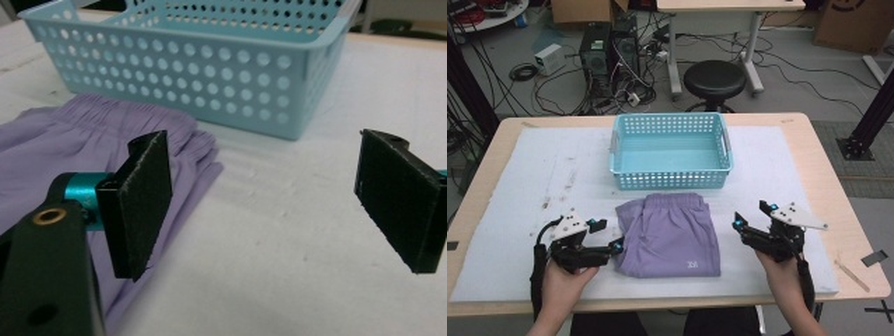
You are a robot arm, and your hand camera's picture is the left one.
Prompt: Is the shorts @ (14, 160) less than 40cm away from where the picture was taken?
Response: Yes.

